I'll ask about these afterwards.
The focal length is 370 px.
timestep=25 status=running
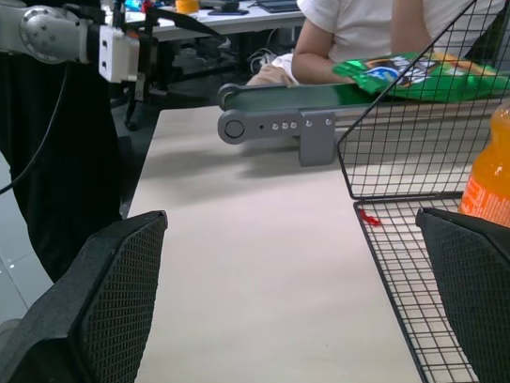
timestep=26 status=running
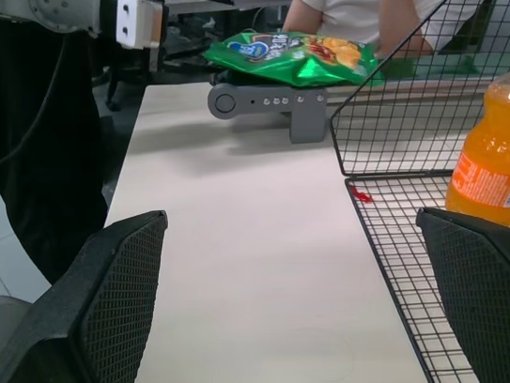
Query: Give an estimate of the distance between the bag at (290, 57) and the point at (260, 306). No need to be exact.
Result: Around 12 inches
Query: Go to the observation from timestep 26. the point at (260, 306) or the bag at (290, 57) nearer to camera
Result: The point at (260, 306)
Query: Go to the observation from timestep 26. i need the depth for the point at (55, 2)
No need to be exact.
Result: Around 14 inches
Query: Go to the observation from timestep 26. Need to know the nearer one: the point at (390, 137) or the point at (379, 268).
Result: The point at (379, 268)
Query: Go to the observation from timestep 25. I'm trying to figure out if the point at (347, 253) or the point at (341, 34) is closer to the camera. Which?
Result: The point at (347, 253)
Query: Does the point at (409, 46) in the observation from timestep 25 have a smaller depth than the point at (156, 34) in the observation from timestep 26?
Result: No
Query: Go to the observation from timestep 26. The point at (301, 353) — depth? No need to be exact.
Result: Around 9 inches
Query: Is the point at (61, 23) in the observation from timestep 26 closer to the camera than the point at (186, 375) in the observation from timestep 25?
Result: No
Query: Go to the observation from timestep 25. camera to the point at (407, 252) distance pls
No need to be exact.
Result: Around 13 inches
